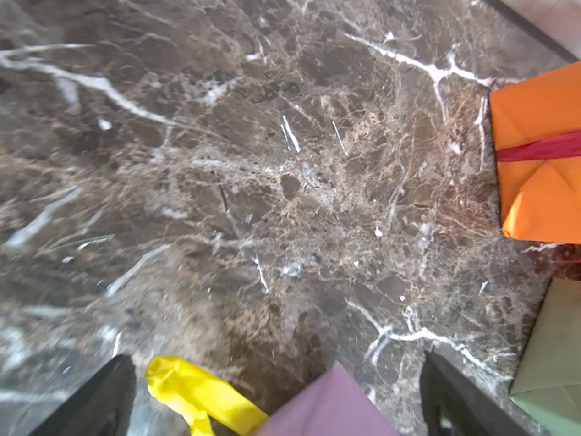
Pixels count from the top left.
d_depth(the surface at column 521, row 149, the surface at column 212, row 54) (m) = 0.093
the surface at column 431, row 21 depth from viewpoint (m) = 0.279
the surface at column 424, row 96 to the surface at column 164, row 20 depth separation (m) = 0.094
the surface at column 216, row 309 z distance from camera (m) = 0.200
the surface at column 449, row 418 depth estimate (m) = 0.086
